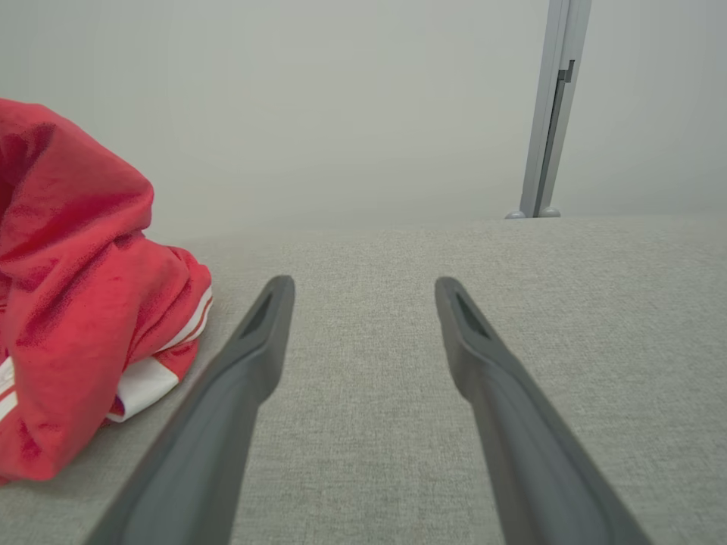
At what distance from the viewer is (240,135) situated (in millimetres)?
671

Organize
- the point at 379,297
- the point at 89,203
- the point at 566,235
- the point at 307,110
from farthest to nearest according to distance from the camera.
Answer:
the point at 307,110
the point at 566,235
the point at 379,297
the point at 89,203

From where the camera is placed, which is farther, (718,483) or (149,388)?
(149,388)

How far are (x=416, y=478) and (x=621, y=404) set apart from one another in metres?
0.121

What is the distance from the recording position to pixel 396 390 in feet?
0.734

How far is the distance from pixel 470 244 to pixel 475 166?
14.07 inches

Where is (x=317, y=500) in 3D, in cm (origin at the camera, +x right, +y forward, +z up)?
(-2.2, 17.9, -10.9)

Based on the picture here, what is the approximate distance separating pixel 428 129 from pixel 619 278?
0.443 meters

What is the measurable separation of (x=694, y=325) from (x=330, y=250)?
0.993 ft

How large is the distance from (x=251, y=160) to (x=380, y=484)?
2.097 ft

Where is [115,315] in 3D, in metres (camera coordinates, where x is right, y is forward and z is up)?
(-0.128, 0.194, -0.022)

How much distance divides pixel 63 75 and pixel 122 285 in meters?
0.689

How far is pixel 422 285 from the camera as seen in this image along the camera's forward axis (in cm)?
30.8

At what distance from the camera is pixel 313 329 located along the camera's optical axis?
0.278 m

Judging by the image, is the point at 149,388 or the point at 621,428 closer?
the point at 621,428

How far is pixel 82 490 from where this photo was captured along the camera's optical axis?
0.195 m

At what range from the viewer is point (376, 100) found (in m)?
0.621

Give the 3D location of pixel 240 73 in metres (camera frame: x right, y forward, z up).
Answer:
(-0.207, 0.615, 0.335)

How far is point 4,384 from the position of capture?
19.0 centimetres

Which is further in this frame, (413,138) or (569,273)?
(413,138)

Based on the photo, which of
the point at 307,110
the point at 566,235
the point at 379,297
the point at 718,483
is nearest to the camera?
the point at 718,483

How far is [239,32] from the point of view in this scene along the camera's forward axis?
0.582m

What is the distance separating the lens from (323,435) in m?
0.206
